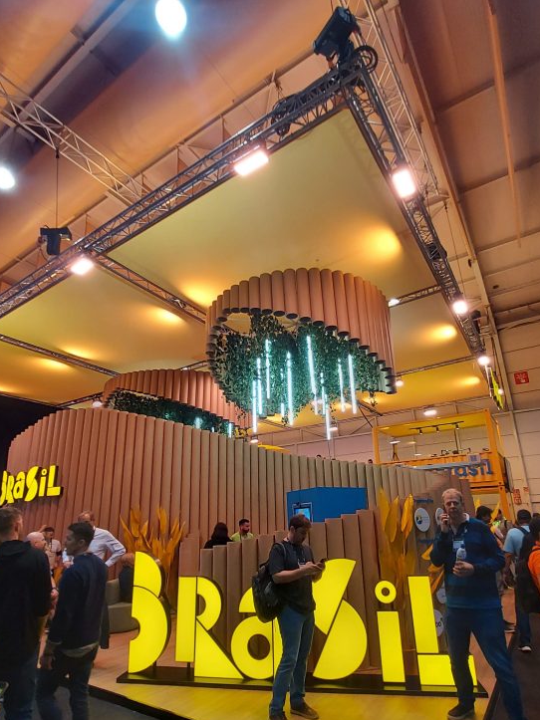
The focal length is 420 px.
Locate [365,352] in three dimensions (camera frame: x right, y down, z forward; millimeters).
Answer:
(1488, -74, 6519)

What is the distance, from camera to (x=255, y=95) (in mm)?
5798

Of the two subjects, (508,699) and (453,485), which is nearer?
(508,699)

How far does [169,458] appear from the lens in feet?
23.9

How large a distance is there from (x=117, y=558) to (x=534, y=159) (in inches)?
339

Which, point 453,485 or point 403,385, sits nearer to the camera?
point 453,485

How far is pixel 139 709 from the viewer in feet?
9.50

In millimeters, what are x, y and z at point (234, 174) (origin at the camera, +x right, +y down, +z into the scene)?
(-414, -2146, 5284)

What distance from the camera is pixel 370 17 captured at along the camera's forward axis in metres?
4.49

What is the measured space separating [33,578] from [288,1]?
17.6ft

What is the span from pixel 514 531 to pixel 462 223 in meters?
5.78

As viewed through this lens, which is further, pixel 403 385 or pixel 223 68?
pixel 403 385

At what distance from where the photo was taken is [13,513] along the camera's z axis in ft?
7.67

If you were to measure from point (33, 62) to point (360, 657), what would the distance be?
6484mm

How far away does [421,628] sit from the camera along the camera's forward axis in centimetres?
301

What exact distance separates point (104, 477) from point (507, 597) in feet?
23.7

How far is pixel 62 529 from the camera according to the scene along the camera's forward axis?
7050mm

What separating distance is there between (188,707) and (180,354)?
8.02 m

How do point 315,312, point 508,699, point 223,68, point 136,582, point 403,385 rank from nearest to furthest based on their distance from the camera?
point 508,699, point 136,582, point 223,68, point 315,312, point 403,385

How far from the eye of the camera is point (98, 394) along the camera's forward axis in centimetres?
1315

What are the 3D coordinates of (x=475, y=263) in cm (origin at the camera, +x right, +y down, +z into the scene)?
(451, -203, 939)

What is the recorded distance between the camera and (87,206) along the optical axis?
283 inches

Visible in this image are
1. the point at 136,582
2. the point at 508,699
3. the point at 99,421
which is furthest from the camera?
the point at 99,421
